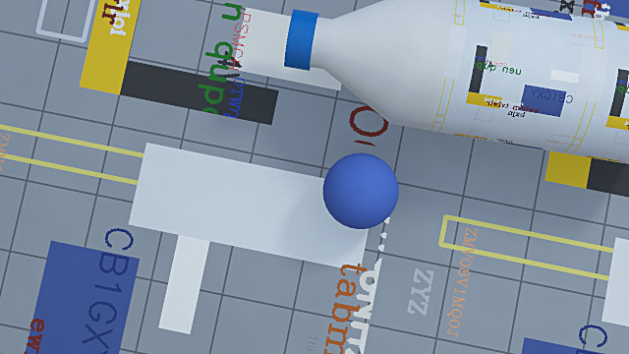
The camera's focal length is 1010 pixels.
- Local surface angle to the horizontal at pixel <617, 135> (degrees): 49
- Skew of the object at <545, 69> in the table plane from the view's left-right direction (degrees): 10
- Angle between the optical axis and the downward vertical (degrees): 6
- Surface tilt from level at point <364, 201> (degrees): 21
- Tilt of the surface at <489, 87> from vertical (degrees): 65
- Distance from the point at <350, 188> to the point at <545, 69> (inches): 4
